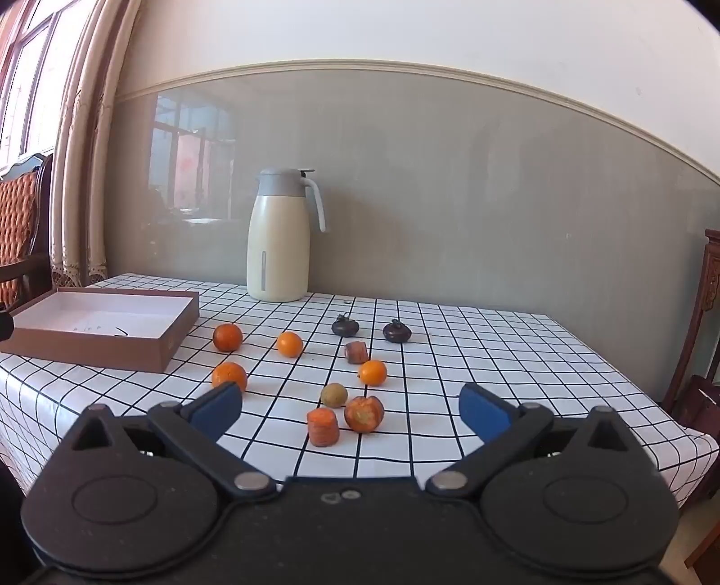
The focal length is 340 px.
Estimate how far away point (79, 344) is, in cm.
32.8
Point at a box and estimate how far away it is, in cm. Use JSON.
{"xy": [96, 319], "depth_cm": 47.2}
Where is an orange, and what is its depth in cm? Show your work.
Location: (373, 372)
Endpoints: (358, 372), (386, 372)
Size in pixels = 386 - 358 = 28 px
Physical size: about 3.3 cm
Distance = focal length * physical size / size in pixels = 340 * 3.3 / 28 = 40.1 cm
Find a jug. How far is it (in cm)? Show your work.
Location: (278, 238)
Endpoints: (281, 301), (292, 168)
Size in pixels = sqrt((292 - 281)^2 + (301 - 168)^2) = 133 px
Physical size: about 27.0 cm
Distance = focal length * physical size / size in pixels = 340 * 27.0 / 133 = 69.0 cm
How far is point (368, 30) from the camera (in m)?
0.631
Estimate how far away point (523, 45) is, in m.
0.593
